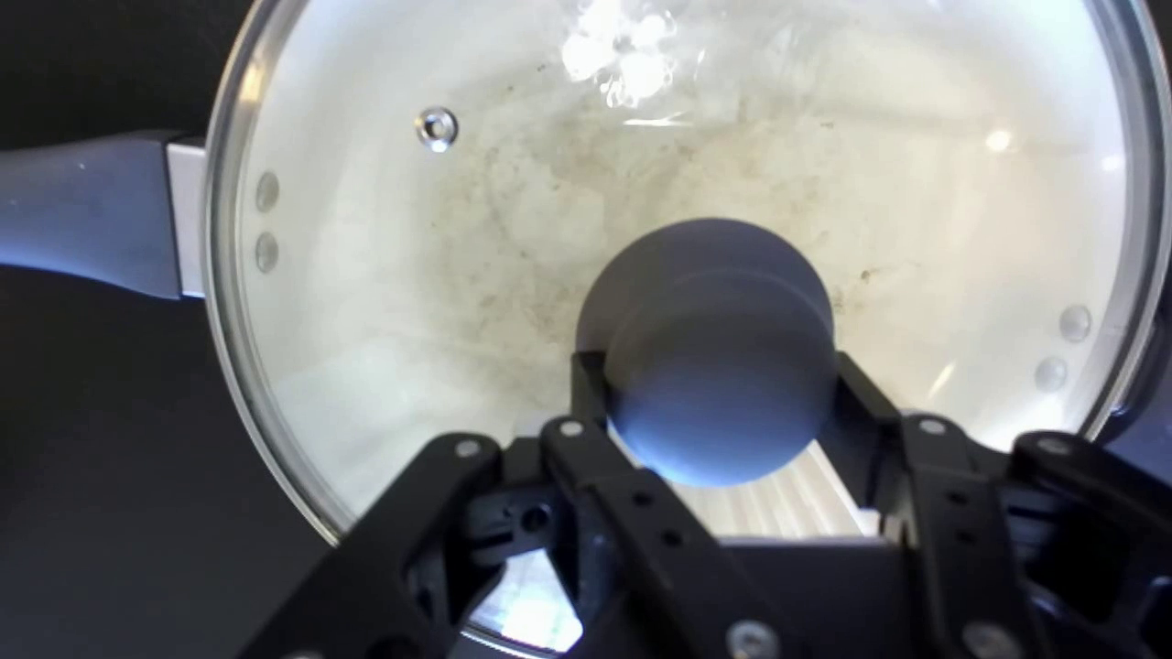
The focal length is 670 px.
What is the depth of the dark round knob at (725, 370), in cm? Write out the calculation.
Physical size ≈ 6.2 cm
Endpoints: (656, 230), (775, 471)
Size in pixels = √((775 - 656)² + (471 - 230)²) = 269 px
Depth = focal length × physical size / size in pixels = 670 × 6.2 / 269 = 15.4 cm
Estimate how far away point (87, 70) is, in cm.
23.1
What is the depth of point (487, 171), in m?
0.243
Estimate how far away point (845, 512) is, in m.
0.268
